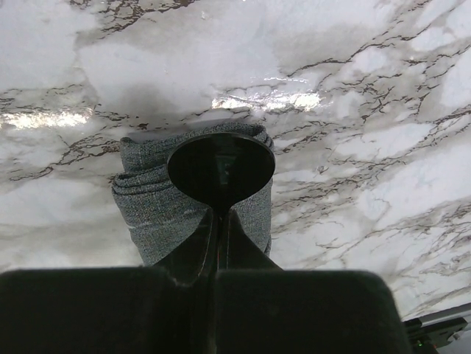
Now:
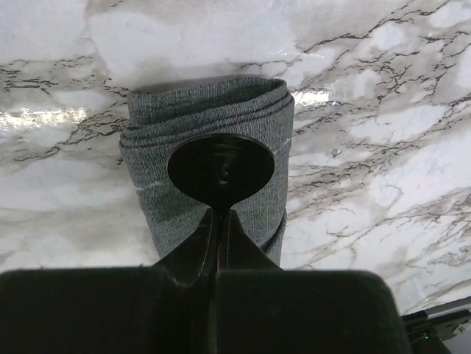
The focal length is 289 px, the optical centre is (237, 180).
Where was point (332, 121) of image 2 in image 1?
[317, 140]
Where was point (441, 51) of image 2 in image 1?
[423, 73]
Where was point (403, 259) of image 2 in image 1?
[394, 269]
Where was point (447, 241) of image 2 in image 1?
[438, 251]
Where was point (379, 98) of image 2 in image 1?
[364, 117]
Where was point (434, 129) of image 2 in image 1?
[420, 146]
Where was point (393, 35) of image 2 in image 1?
[375, 59]
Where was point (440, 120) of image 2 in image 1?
[426, 137]
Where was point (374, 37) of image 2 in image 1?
[357, 61]
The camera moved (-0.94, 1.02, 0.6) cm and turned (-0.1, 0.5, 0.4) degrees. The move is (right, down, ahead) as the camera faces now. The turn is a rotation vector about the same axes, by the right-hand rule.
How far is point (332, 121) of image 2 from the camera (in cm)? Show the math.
Match in image 1: (317, 140)
Lens distortion: small
With the camera's turn undone = (317, 140) rotated by (0.1, -0.5, -0.4) degrees = (314, 139)
Parallax in x = 314 - 332 = -18 px
Pixels from centre = 314 - 237 = 77 px
Depth = (focal length · move right - pixels from centre · move ahead) / parallax = (289 · (-0.94) - 77 · 0.6) / (-18) = (-271.66 - 46.2) / (-18) = -317.86 / (-18) = 17.7 cm
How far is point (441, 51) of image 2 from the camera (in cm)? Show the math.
Match in image 1: (423, 73)
Lens distortion: small
With the camera's turn undone = (423, 73) rotated by (0.1, -0.5, -0.4) degrees = (419, 72)
Parallax in x = 419 - 441 = -22 px
Pixels from centre = 419 - 237 = 182 px
Depth = (focal length · move right - pixels from centre · move ahead) / parallax = (289 · (-0.94) - 182 · 0.6) / (-22) = (-271.66 - 109.2) / (-22) = -380.86 / (-22) = 17.3 cm
